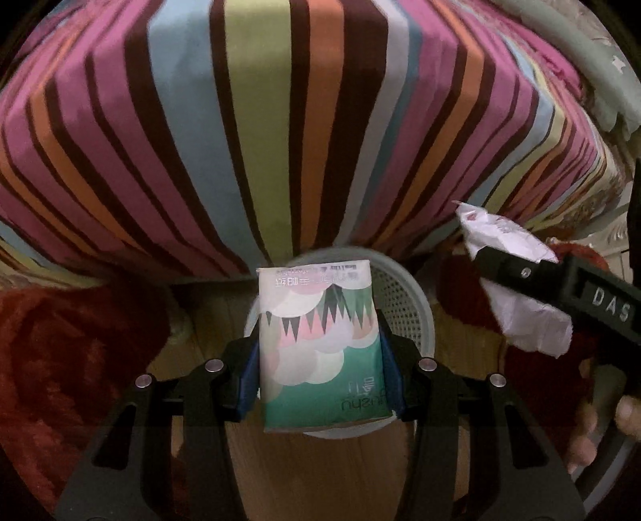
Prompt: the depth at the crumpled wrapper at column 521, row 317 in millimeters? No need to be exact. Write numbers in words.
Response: One hundred one millimetres.

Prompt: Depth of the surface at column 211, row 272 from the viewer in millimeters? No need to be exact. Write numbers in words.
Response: Three hundred twenty-six millimetres.

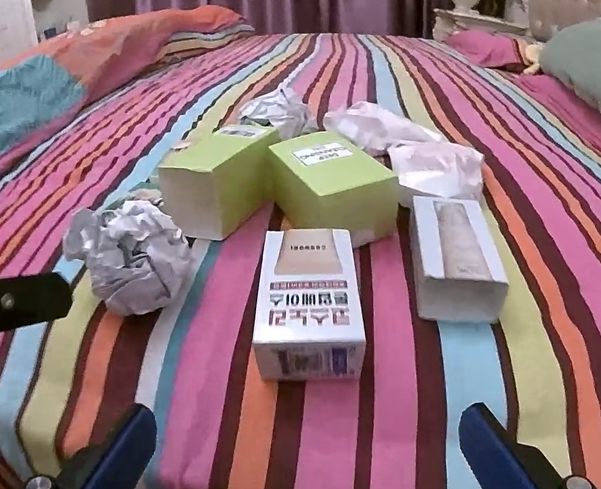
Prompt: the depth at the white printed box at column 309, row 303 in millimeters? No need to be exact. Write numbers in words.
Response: One hundred sixty-nine millimetres.

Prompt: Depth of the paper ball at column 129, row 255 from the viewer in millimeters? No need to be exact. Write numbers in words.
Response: One hundred eighty-four millimetres.

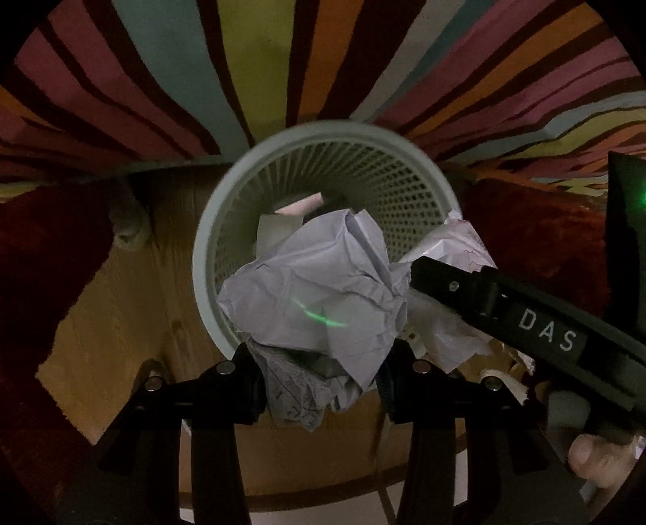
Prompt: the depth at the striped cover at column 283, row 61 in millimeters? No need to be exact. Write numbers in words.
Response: Ninety millimetres.

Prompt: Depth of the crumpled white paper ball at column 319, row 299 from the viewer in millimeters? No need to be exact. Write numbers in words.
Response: Eighty millimetres.

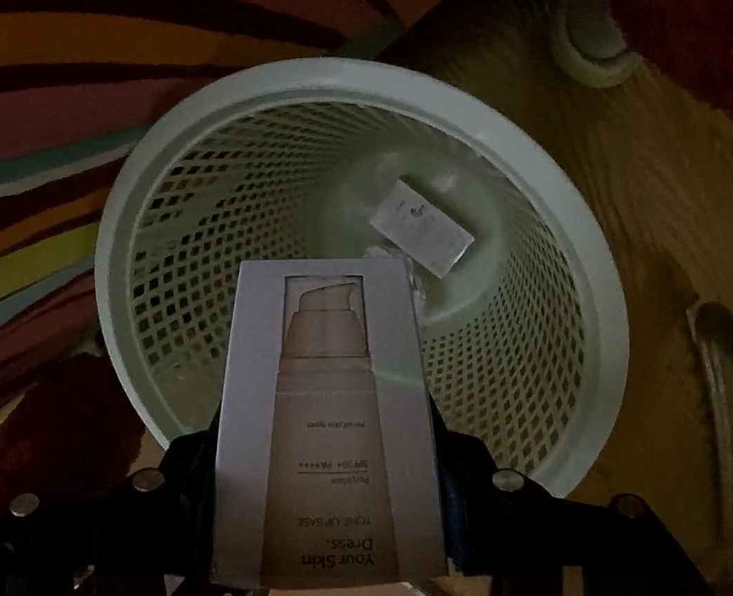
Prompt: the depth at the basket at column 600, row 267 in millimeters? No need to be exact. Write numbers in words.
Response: One hundred twenty-seven millimetres.

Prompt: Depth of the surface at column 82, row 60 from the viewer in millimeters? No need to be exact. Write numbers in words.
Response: Eighty-seven millimetres.

